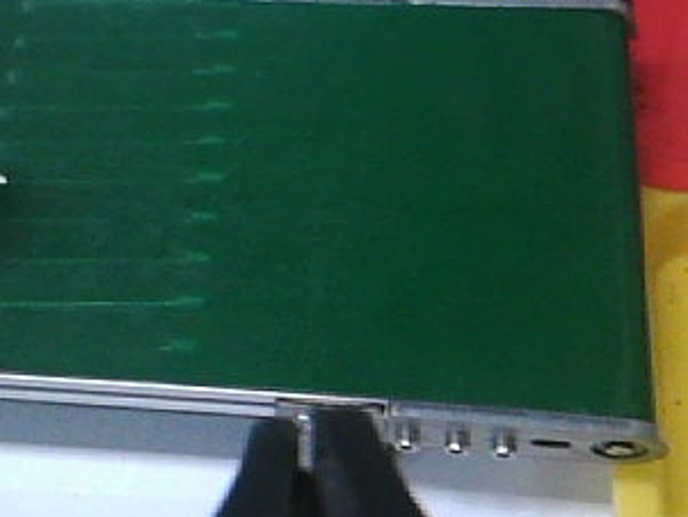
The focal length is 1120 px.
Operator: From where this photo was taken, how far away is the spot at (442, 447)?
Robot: Approximately 13.3 inches.
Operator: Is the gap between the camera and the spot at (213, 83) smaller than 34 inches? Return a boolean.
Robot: True
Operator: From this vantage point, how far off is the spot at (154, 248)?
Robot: Approximately 13.9 inches.
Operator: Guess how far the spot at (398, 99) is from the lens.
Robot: Approximately 14.8 inches.
